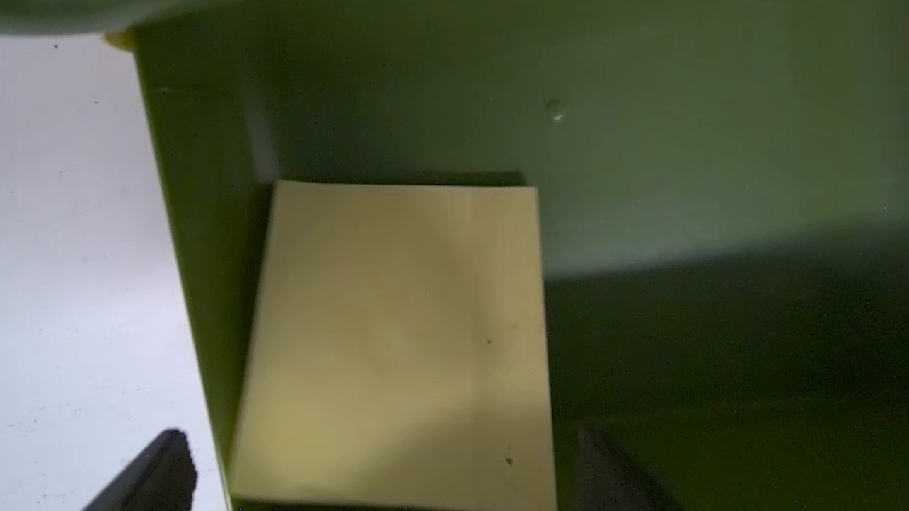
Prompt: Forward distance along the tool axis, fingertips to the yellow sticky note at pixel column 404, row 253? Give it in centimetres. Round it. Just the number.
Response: 5

